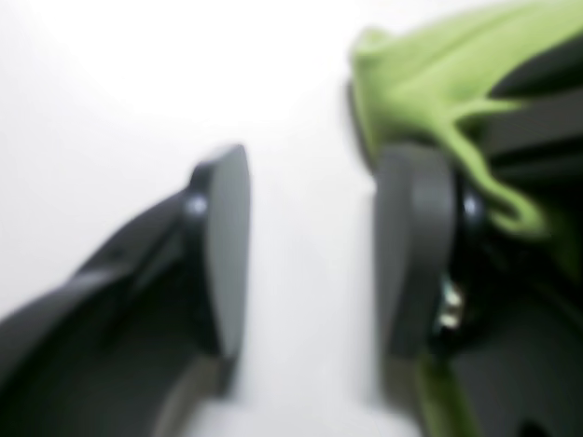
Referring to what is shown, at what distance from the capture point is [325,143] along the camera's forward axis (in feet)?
0.399

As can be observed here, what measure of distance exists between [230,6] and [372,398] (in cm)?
9.9

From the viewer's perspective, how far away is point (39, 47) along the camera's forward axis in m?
0.119

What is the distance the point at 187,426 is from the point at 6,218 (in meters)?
0.062

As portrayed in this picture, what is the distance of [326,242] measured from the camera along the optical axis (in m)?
0.121

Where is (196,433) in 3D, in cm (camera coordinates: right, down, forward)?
(-2.2, 4.9, 11.8)

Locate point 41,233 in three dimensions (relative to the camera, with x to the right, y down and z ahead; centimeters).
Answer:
(-5.6, 0.3, 11.7)

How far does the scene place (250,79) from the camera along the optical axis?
12.1 cm

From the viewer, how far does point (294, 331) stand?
0.393ft

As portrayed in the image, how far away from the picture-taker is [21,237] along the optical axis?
0.117m

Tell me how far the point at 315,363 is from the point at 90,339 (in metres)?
0.064

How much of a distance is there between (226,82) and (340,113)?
28 mm

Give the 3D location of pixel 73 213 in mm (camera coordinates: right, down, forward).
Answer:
(-49, -1, 118)

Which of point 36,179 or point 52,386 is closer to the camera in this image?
point 52,386

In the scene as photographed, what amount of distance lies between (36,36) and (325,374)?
4.04 inches

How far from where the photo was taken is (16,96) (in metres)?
0.118

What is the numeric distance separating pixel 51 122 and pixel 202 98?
34 mm

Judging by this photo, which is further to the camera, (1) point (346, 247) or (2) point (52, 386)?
(1) point (346, 247)

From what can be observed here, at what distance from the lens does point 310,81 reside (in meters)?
0.122

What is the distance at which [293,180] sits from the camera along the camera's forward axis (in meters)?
0.121
